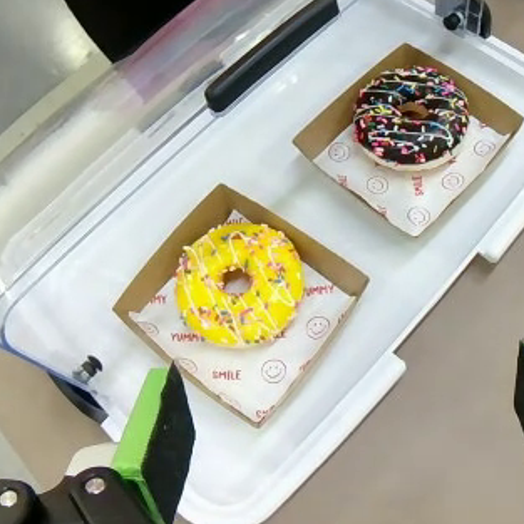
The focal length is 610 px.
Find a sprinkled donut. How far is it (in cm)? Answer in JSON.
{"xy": [410, 114], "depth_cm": 47.3}
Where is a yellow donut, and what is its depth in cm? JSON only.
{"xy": [228, 318], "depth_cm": 40.9}
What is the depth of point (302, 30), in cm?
32.2
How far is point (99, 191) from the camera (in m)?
0.307
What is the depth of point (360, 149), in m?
0.493
